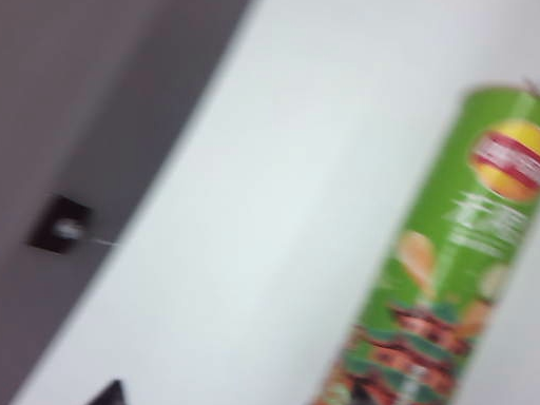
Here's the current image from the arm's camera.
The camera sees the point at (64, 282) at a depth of 32.3in.
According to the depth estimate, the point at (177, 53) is 32.8in from the camera.
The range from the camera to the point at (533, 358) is 10.8in.
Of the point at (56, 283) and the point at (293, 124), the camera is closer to the point at (293, 124).
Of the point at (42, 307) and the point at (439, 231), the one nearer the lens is the point at (439, 231).
